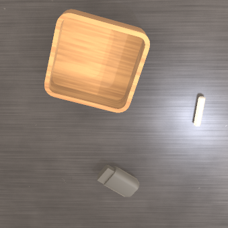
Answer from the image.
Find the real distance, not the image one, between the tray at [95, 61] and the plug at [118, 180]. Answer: The distance from the tray at [95, 61] to the plug at [118, 180] is 15.1 cm.
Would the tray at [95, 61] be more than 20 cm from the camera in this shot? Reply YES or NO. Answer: YES
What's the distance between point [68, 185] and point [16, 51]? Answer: As the crow flies, point [68, 185] to point [16, 51] is 18.6 cm.
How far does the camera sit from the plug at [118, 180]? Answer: In this image, the depth of the plug at [118, 180] is roughly 38.1 cm.
